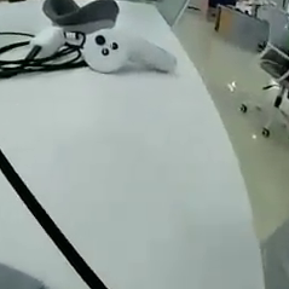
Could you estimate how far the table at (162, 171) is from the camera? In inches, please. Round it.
8
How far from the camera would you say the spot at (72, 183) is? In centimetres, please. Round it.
18
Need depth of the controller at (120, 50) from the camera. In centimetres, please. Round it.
34
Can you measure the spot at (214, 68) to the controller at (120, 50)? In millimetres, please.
3149
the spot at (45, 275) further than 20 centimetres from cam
No.
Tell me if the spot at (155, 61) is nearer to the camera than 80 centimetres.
Yes.
